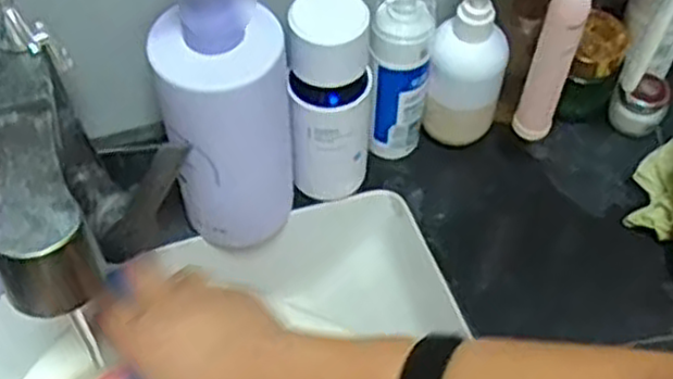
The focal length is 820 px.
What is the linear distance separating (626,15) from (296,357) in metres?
0.393

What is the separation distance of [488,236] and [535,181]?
0.219ft

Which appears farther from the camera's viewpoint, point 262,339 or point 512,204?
point 512,204

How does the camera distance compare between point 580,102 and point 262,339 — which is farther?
point 580,102

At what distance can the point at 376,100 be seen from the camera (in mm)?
602

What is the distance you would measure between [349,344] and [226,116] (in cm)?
15.9

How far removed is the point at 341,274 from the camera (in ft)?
2.160

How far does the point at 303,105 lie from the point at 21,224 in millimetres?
232

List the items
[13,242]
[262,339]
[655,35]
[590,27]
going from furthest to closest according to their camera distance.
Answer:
[590,27] > [655,35] > [262,339] > [13,242]

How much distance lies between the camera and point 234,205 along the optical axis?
56.7 centimetres

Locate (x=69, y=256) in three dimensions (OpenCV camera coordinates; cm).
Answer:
(-11.9, 3.0, 36.2)

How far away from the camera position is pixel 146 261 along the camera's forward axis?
0.534 metres

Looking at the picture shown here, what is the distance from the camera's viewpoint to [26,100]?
40.7 cm

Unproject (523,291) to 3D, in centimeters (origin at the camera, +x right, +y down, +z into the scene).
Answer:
(15.3, 8.4, 67.6)

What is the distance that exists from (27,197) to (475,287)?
1.418 ft

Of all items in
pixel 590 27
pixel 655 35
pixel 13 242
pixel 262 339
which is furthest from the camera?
pixel 590 27

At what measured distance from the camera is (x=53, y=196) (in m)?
0.360

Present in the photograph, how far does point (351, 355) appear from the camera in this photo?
15.97 inches

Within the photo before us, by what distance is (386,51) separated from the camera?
1.829ft

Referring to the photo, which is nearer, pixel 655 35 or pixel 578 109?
pixel 655 35

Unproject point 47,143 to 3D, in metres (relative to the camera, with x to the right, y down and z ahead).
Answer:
(-0.139, -0.022, 0.388)

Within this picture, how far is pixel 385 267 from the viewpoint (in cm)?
64.3

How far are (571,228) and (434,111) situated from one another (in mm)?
139
